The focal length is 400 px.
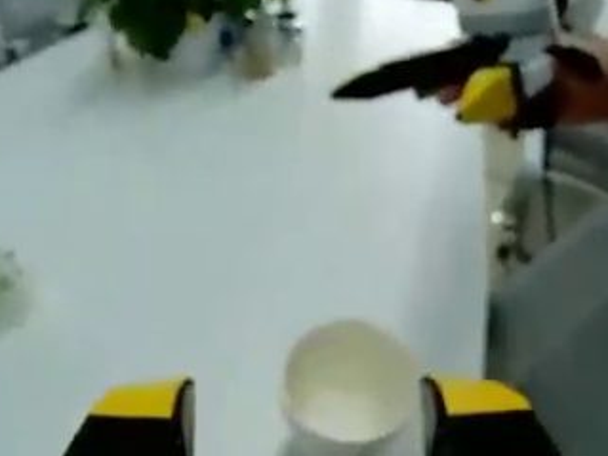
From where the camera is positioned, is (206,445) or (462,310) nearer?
(206,445)

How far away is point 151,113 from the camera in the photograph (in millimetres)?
615

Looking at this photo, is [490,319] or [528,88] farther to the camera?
[490,319]

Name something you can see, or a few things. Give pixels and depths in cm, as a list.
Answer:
- tipped paper cup (347, 382): 21.0 cm

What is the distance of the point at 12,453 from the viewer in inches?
8.67

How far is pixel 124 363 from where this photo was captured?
29.8 centimetres

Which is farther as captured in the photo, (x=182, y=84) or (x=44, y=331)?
(x=182, y=84)

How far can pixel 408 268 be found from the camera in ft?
1.286

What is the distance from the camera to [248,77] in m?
0.732

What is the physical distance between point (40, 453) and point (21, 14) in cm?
250.4

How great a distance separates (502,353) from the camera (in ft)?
1.069

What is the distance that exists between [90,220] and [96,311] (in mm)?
135

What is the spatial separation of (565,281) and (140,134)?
57.2 cm

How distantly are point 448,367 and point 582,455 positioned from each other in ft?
0.454

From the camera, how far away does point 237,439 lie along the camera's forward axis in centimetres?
26.1

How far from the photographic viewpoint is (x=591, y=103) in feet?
0.866

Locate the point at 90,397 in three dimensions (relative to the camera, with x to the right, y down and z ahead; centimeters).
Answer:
(-16.8, 13.7, 27.1)

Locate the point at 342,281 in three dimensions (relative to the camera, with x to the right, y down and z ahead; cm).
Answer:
(3.6, 5.0, 37.8)
